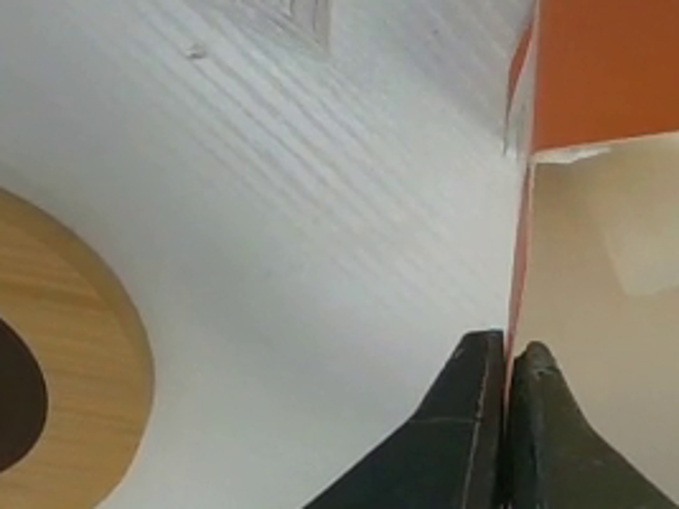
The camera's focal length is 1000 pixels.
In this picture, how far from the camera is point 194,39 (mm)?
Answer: Around 245 mm
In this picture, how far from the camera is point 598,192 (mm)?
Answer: Around 218 mm
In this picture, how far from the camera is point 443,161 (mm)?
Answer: Around 255 mm
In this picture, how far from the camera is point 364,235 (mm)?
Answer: Around 268 mm
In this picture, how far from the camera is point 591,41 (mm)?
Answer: Around 190 mm
